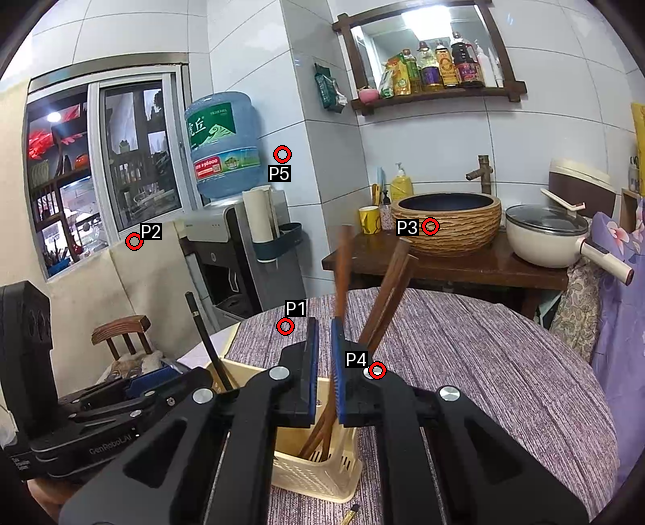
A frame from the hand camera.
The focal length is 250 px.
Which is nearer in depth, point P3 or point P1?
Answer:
point P1
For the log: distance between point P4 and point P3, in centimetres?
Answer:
61.6 cm
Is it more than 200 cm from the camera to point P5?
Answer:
nope
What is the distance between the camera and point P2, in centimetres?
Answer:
71.7 cm
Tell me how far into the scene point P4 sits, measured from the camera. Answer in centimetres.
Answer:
7.9 cm
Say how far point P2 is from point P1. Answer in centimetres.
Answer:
68.7 cm
